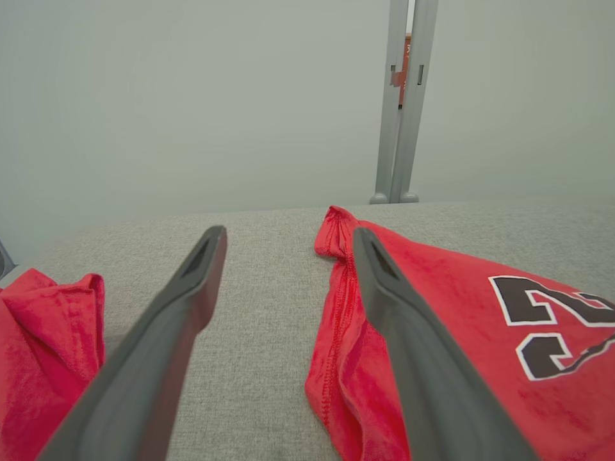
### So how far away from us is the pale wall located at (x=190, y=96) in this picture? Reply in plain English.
I'd say 22.7 inches.

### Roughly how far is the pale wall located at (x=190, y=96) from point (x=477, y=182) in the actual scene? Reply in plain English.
About 24.8 inches.

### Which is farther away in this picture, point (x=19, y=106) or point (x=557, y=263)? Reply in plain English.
Point (x=19, y=106), it's more distant.

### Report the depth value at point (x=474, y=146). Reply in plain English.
26.1 inches from the camera.

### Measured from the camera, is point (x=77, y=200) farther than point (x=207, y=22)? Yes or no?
Yes.

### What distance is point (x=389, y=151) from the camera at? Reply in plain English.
Depth: 26.0 inches.

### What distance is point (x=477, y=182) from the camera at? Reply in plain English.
It's about 27.9 inches away.

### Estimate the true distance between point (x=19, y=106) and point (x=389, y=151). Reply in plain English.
Roughly 30.0 inches in a straight line.

